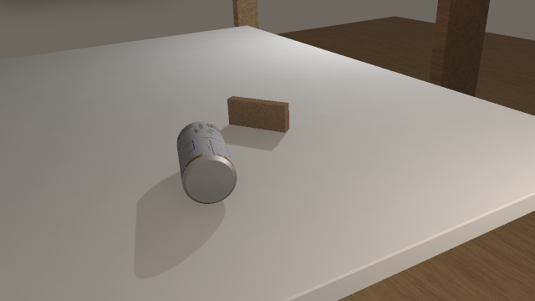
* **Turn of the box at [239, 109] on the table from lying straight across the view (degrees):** 26 degrees
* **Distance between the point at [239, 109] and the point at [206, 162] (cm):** 26 centimeters
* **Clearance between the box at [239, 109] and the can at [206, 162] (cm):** 12 centimeters
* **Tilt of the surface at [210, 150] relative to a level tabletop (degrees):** 10 degrees
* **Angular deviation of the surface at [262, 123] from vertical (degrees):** 0 degrees
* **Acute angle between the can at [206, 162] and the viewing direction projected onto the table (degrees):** 12 degrees
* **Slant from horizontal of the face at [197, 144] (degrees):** 13 degrees
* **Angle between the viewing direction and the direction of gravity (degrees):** 65 degrees
